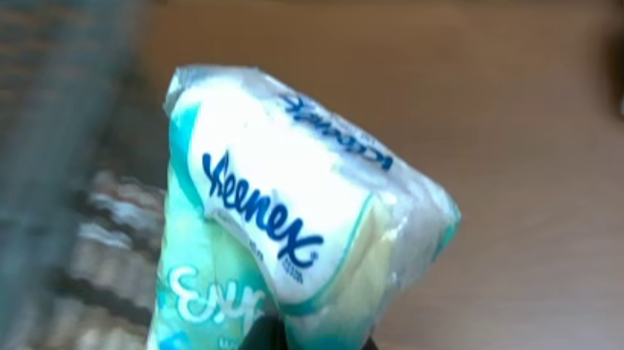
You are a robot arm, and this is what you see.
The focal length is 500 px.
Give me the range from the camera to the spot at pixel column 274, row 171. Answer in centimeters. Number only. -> 8.1
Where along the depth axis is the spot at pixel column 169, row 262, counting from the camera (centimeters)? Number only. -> 10.0
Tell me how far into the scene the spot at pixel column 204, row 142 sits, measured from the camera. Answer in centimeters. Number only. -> 9.0
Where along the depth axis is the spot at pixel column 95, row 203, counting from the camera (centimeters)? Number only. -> 22.5
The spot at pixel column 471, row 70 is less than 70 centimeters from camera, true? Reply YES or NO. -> YES.
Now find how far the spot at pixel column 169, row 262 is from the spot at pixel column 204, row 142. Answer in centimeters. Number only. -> 2.8
